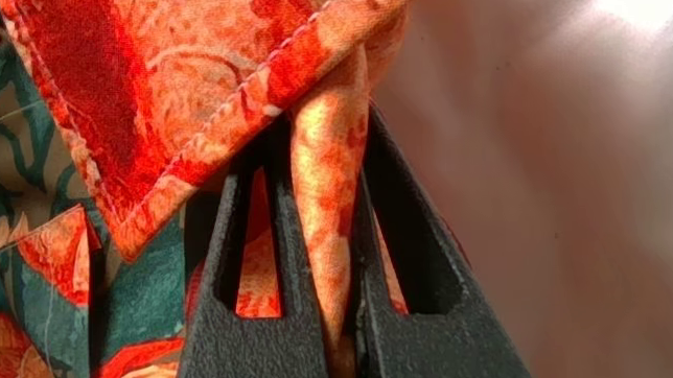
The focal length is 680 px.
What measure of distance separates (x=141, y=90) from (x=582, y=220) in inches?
5.87

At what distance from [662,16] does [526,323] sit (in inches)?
3.86

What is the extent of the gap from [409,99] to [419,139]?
0.014 metres

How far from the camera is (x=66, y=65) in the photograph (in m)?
0.114

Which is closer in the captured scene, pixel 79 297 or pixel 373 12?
pixel 373 12

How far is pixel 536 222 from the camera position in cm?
21.4

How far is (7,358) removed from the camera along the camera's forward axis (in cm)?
26.0

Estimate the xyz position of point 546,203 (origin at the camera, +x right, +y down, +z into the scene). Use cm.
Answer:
(6.2, 0.4, 21.3)

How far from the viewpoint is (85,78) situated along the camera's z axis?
4.43 inches

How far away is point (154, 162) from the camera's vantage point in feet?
0.353

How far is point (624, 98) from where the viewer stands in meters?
0.206

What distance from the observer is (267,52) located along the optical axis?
86 millimetres

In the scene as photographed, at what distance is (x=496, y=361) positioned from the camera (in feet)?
0.261

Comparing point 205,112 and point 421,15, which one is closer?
point 205,112

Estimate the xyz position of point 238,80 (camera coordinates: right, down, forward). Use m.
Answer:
(-0.013, -0.015, 0.090)

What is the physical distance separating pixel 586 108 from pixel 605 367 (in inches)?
2.93

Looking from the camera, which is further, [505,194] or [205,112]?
[505,194]

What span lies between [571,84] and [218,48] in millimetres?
149

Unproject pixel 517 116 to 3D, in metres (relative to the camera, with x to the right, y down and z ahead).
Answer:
(0.055, -0.023, 0.216)

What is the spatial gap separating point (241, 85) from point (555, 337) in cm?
15.4

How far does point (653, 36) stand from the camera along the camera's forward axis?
0.668ft
